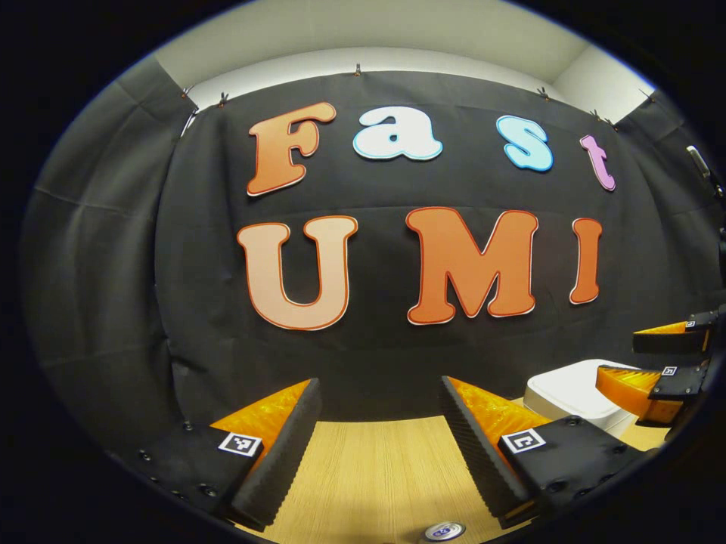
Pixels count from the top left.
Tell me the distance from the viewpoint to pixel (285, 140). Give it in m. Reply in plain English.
Estimated at 0.561 m.
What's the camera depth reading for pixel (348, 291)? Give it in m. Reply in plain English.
Depth: 0.558 m.
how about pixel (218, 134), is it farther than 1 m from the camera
no
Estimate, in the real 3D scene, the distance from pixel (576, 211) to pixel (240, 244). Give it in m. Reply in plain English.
Estimated: 1.000 m.
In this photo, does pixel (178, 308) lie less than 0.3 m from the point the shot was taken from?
no
